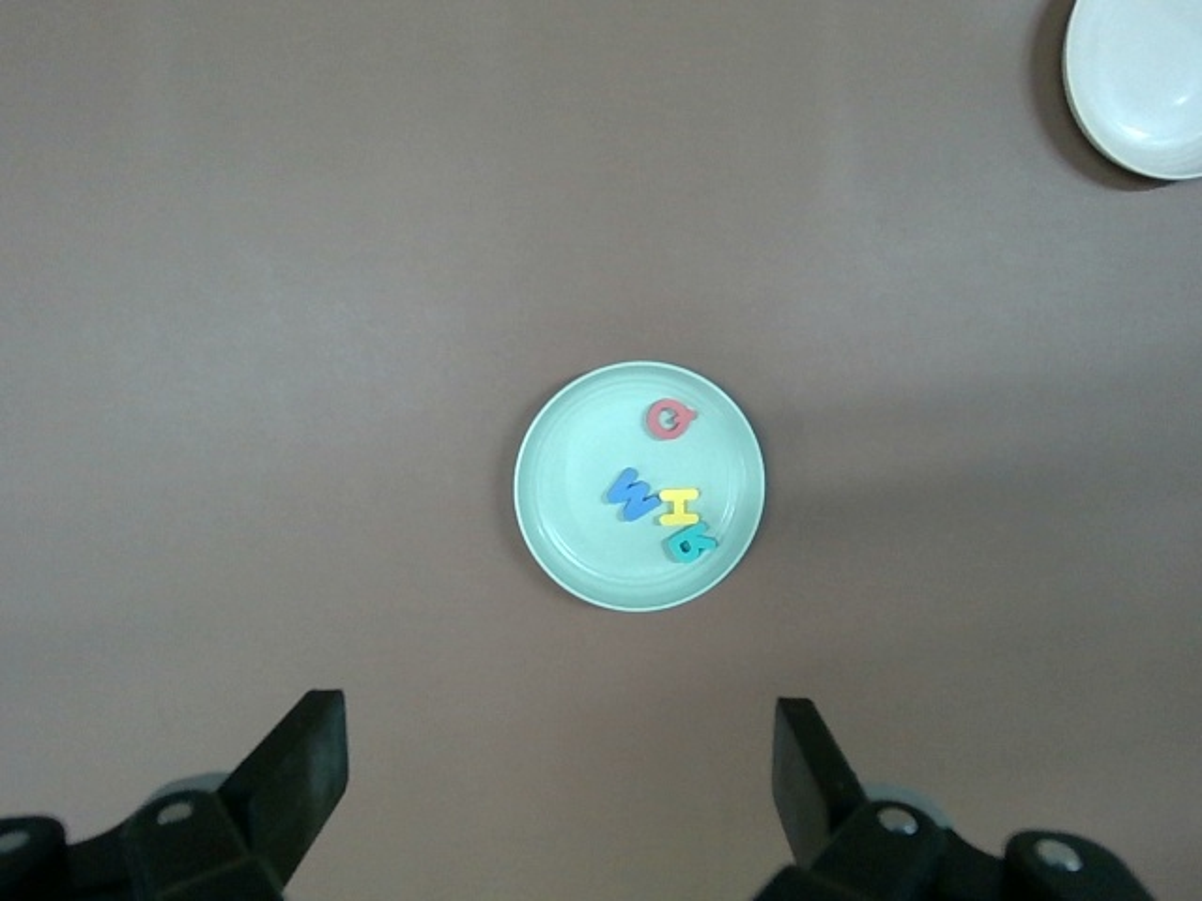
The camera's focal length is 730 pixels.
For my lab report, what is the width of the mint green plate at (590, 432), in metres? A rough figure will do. 0.20 metres.
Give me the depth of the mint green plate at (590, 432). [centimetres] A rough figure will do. 59 centimetres.
